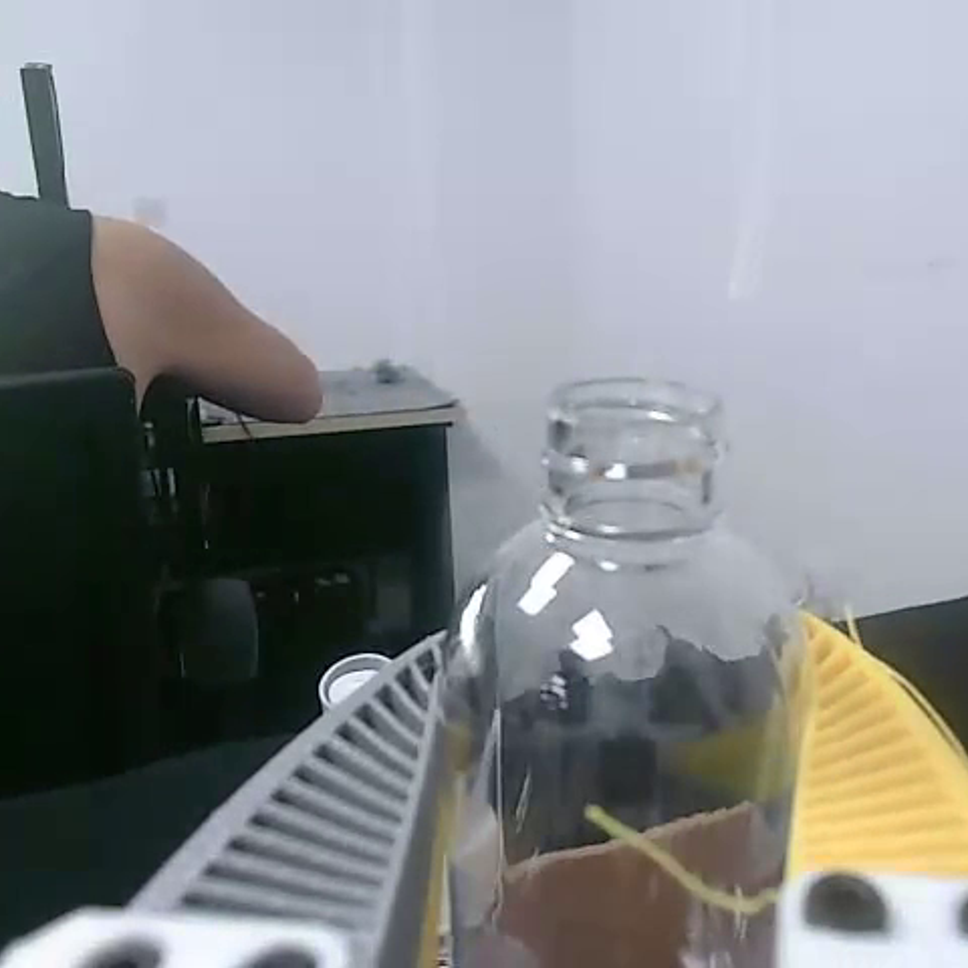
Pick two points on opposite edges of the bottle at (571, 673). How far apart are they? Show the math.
Physical size ≈ 4.2 cm
Edges: (444, 673), (803, 673)
Size in the image = 803 - 444 = 359 px
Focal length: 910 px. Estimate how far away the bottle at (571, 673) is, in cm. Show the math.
Depth = focal length × physical size / size in the image = 910 × 4.2 / 359 = 10.6 cm
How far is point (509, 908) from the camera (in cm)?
10.5
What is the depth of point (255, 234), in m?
1.919
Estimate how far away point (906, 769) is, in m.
0.096
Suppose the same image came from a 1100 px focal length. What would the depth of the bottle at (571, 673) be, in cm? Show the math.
Depth = focal length × physical size / size in the image = 1100 × 4.2 / 359 = 12.9 cm
